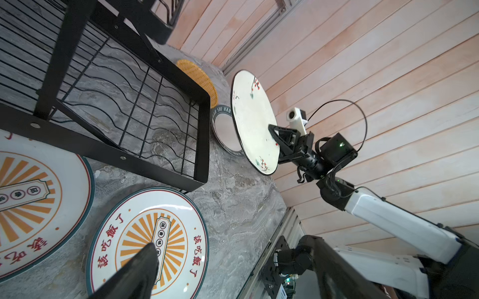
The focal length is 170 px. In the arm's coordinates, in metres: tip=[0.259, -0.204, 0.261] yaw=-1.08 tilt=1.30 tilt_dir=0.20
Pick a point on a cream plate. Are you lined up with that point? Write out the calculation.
Cream plate: pixel (157, 216)
Where the gripper would land if it went straight down: (100, 286)
Gap right in the picture ≈ 0.048 m
Gap up in the picture ≈ 0.102 m
Picture right, in the arm's axes = (cos(yaw), sin(yaw)) = (cos(-1.08), sin(-1.08)) = (0.471, -0.882)
Picture up, in the arm's axes = (-sin(yaw), cos(yaw)) = (0.882, 0.471)
Move = gap right × picture right + gap up × picture up = 0.048 × (0.471, -0.882) + 0.102 × (0.882, 0.471) = (0.113, 0.006) m
Target = tip + move = (0.259, -0.204) + (0.113, 0.006) = (0.372, -0.198) m
Length of the move = √(0.113² + 0.006²) = 0.113 m
Lined up (within 0.02 m)? 0.113 ≥ 0.02, so no
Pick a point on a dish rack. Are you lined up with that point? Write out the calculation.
Dish rack: pixel (95, 96)
Where the gripper would land if it went straight down: (100, 286)
Gap right in the picture ≈ -0.133 m
Gap up in the picture ≈ 0.272 m
Picture right, in the arm's axes = (cos(yaw), sin(yaw)) = (cos(-1.08), sin(-1.08)) = (0.471, -0.882)
Picture up, in the arm's axes = (-sin(yaw), cos(yaw)) = (0.882, 0.471)
Move = gap right × picture right + gap up × picture up = -0.133 × (0.471, -0.882) + 0.272 × (0.882, 0.471) = (0.177, 0.245) m
Target = tip + move = (0.259, -0.204) + (0.177, 0.245) = (0.436, 0.041) m
Length of the move = √(0.177² + 0.245²) = 0.302 m
Lined up (within 0.02 m)? 0.302 ≥ 0.02, so no
